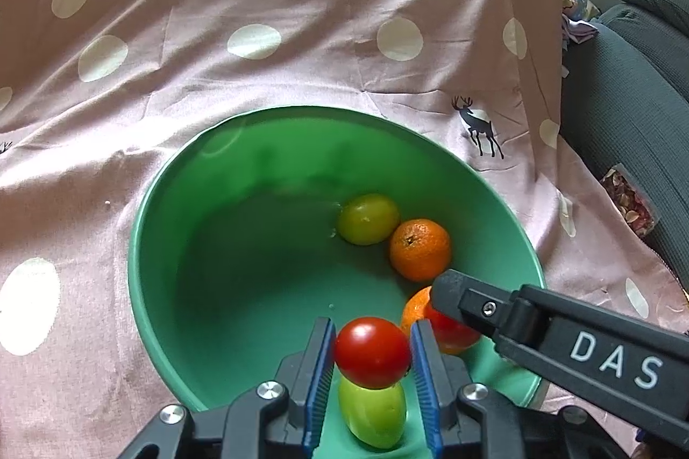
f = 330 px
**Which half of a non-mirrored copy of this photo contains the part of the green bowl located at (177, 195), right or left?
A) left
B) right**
A

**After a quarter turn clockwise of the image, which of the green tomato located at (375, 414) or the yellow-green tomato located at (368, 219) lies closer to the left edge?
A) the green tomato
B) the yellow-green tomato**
A

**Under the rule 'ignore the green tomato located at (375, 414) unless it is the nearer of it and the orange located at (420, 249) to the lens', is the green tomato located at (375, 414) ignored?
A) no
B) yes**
A

